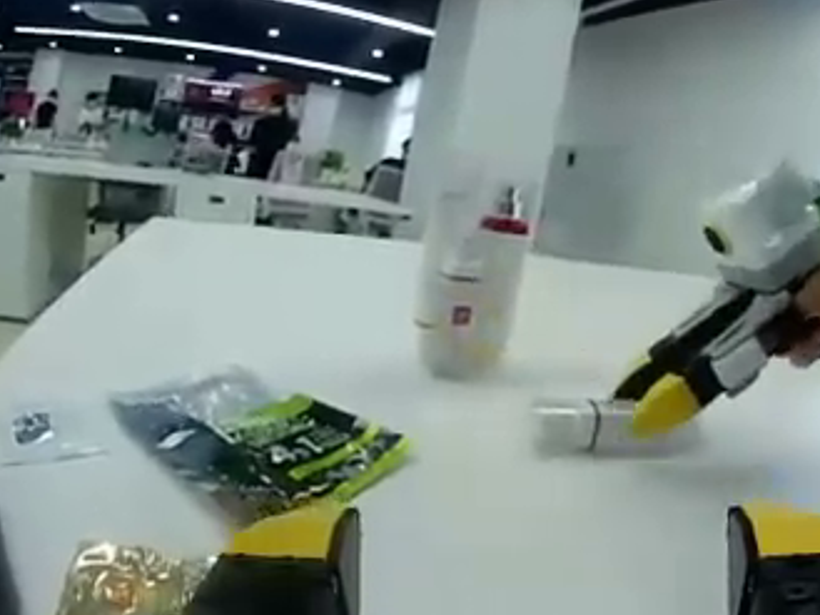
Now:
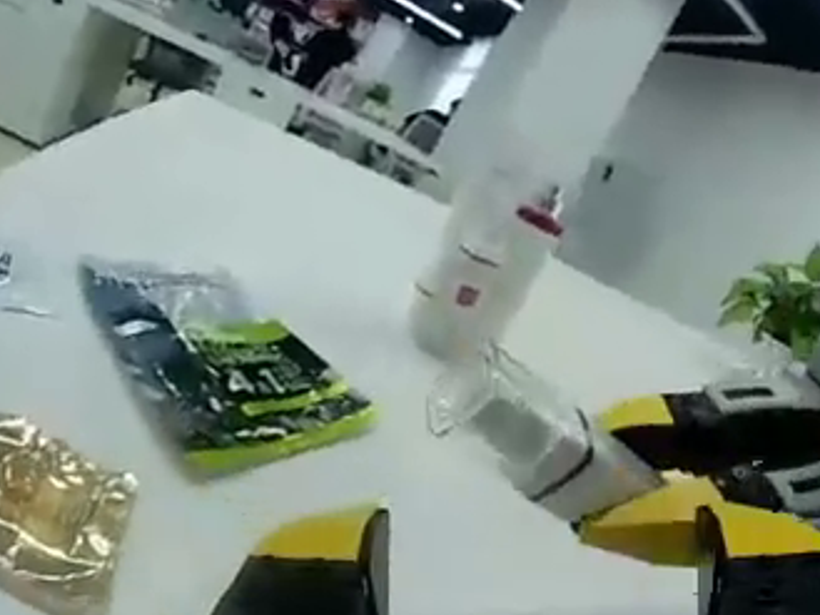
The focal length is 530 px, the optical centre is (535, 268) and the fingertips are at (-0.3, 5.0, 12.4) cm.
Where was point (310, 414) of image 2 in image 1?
[352, 462]
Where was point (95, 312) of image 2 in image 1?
[137, 436]
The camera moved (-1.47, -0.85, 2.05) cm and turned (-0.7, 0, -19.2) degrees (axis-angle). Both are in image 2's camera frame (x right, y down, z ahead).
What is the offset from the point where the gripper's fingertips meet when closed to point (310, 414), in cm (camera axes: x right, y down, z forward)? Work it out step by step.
In image 1: (352, 462)
Lens distortion: significant, but it mostly cancels in the depth
With the camera's turn undone = (352, 462) rotated by (0.7, 0, 19.2) degrees = (300, 384)
Disparity in y = 384 - 414 = -30 px
Pixels from centre = 384 - 268 = 116 px
Depth = (focal length * move down - pixels from centre * move ahead) / disparity = (530 * (-0.85) - 116 * 2.05) / (-30) = (-450.5 - 237.8) / (-30) = -688.3 / (-30) = 22.9 cm
Right of the camera: about -10.7 cm
Down from the camera: about 7.0 cm
From the fingertips = (right, down, depth) - fingertips = (-10.7, 7.0, 22.9) - (-0.3, 5.0, 12.4) = (-10.4, 2.0, 10.5) cm
Would closing now pinch that exact spot? no
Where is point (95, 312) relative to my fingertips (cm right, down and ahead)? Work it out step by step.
In image 1: (137, 436)
Lens distortion: too large to triangulate
Depth by eye: about 18.0 cm
Right of the camera: about -20.2 cm
Down from the camera: about 2.0 cm
From the fingertips = (right, down, depth) - fingertips = (-20.2, 2.0, 18.0) - (-0.3, 5.0, 12.4) = (-19.9, -3.0, 5.6) cm
Would closing now pinch that exact spot? no
